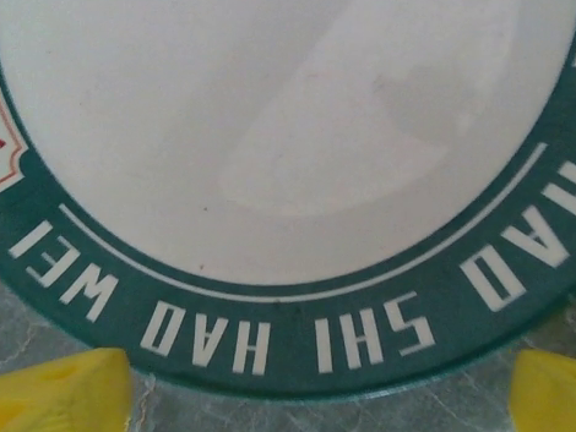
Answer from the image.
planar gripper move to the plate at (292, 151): left: 0.6 cm, up: 3.5 cm
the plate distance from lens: 10.4 cm
